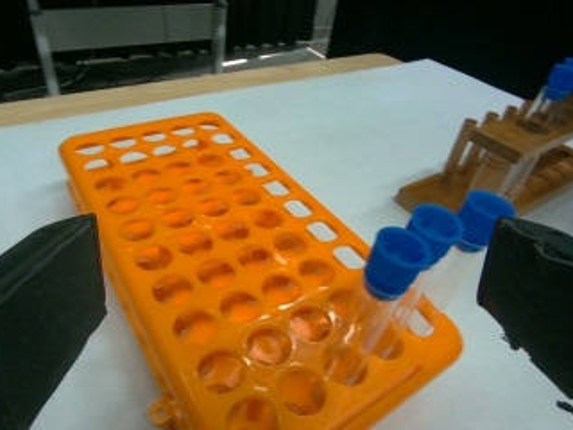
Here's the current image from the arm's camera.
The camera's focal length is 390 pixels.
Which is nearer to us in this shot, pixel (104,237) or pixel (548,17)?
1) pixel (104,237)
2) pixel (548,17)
1)
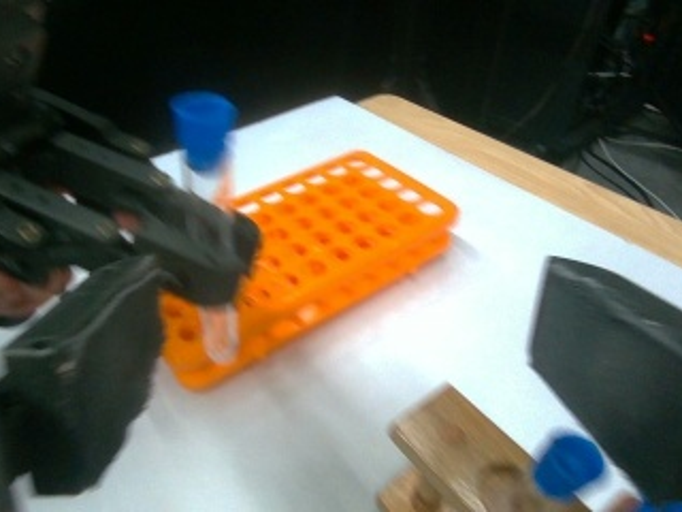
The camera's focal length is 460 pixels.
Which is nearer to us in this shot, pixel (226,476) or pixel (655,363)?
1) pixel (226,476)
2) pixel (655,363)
2)
